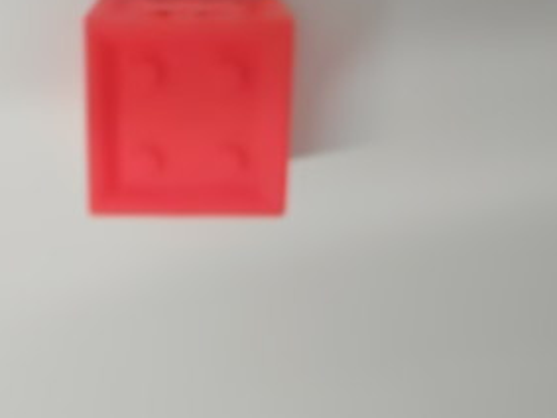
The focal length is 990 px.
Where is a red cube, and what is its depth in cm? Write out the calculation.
Pixel: (191, 69)
Edges: (89, 103), (290, 103)
Apparent span = 290 - 89 = 201 px
True span ≈ 5.2 cm
Distance = focal length × true span / apparent span = 990 × 5.2 / 201 = 25.6 cm
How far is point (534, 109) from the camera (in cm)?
31.1
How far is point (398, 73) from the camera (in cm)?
30.8
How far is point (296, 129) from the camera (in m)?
0.314
